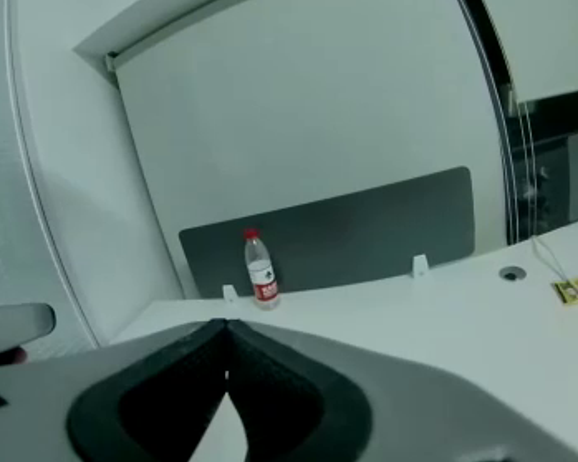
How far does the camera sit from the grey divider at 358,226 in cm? approximately 64.3 centimetres
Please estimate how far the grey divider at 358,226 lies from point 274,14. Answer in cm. approximately 71.6 centimetres
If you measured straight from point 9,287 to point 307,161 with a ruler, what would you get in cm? approximately 92.2 centimetres
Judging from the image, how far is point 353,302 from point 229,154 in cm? approximately 58.9 centimetres
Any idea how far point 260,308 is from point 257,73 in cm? approximately 72.5 centimetres
